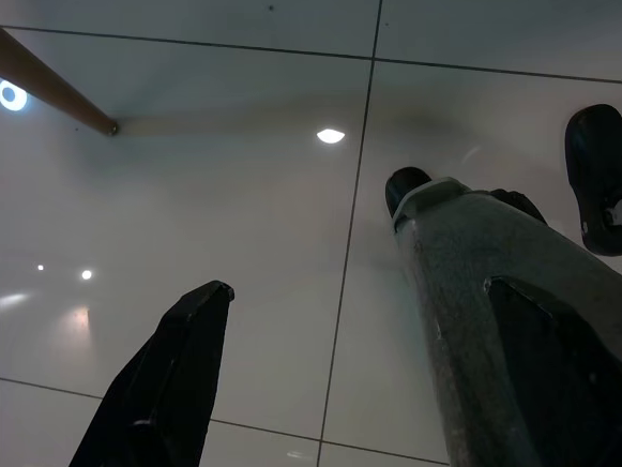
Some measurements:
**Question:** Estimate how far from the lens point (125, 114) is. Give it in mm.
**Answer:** 639 millimeters

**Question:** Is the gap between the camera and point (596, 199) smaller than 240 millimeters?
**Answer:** no

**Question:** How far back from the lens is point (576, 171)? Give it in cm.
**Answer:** 56.5 centimeters

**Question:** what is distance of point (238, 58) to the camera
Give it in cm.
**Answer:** 60.7 centimeters

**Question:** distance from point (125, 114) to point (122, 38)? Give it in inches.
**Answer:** 4.1 inches

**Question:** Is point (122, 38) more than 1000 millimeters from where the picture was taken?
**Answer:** no

